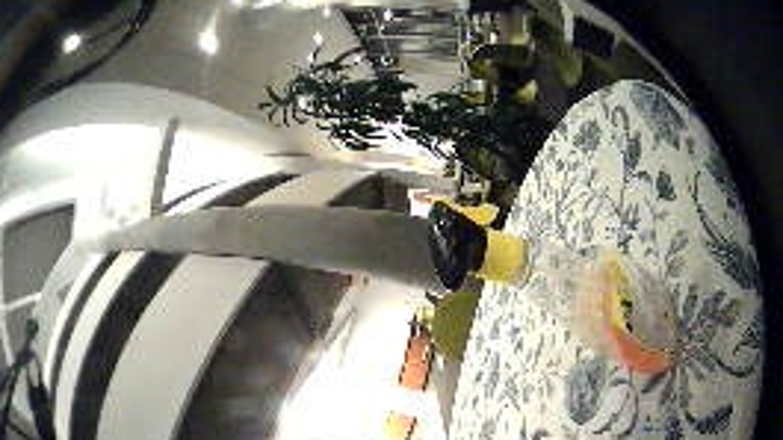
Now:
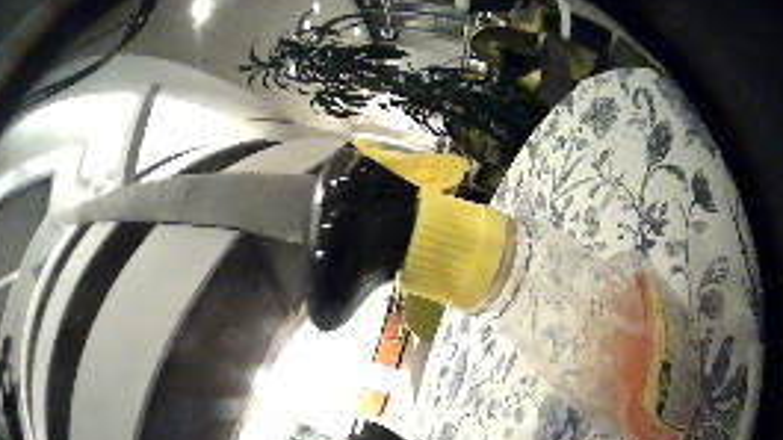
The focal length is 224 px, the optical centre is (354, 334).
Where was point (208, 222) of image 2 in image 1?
[237, 252]
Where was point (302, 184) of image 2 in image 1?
[325, 215]
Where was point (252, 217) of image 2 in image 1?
[280, 247]
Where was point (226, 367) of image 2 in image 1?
[256, 391]
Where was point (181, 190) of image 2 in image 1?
[209, 222]
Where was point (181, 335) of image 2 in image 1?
[214, 360]
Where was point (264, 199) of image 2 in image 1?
[291, 230]
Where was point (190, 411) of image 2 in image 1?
[221, 434]
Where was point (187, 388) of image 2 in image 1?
[219, 410]
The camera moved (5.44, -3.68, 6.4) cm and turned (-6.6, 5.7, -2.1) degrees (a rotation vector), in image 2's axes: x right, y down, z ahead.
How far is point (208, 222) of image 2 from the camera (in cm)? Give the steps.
Match in image 1: (237, 252)
Lens distortion: too large to triangulate
Depth ≈ 185.1 cm
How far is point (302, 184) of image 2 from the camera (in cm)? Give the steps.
Match in image 1: (325, 215)
Lens distortion: too large to triangulate
Depth ≈ 160.0 cm
